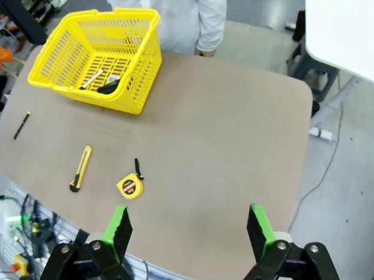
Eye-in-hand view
Q: distance from camera to the white-barrelled marker located at x=92, y=79 (cm)? A rough figure will do. Leave out the unit.
A: 64
Q: I want to know how far the white-barrelled marker located at x=92, y=79 is from pixel x=221, y=101. (Unit: cm) A rough figure will do. Leave out the unit.
A: 42
Q: What depth would a depth sensor at the camera report for the round yellow tape measure located at x=130, y=186 (cm)? A rough figure will do. Leave out the unit.
A: 53
Q: Tell me the distance from the viewpoint to the yellow-and-black utility knife located at x=81, y=169. (Unit: cm) A rough figure will do. Leave out the unit.
A: 58
